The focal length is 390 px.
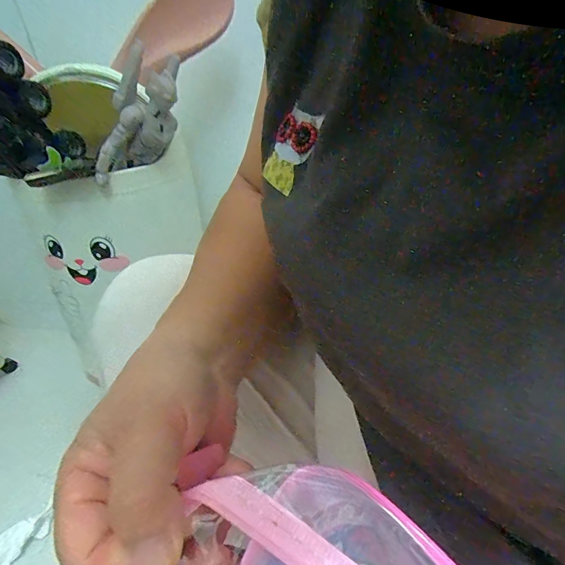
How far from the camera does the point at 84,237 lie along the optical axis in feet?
1.56

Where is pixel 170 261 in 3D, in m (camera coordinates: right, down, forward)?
(-0.110, -0.021, 0.379)

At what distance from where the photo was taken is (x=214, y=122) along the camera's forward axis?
61.2cm

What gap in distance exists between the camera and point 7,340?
864mm

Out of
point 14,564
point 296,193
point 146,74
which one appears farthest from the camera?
point 14,564

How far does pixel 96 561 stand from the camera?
0.428ft

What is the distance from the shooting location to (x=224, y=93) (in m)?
0.62

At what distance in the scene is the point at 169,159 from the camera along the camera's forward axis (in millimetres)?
541

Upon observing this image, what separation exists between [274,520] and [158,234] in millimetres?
485

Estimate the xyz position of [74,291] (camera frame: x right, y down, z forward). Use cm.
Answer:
(-28.9, 1.2, 53.5)

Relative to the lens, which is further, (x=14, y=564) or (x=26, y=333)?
(x=26, y=333)

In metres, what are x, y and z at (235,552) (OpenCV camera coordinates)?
(-0.016, 0.095, 0.136)

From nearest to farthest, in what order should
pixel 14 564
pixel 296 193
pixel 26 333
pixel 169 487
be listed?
pixel 169 487, pixel 296 193, pixel 14 564, pixel 26 333

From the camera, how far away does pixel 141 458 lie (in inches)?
5.38

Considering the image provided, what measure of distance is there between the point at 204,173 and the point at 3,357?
65.6cm

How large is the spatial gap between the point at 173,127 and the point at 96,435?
16.86 inches

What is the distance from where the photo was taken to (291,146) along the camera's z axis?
19.4cm

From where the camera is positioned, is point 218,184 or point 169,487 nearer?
point 169,487

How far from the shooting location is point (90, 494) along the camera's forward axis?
0.481 ft

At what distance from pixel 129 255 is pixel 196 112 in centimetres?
23.9

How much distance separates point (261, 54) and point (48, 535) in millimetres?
831

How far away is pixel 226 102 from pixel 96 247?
0.32m

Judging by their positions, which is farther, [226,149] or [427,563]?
[226,149]
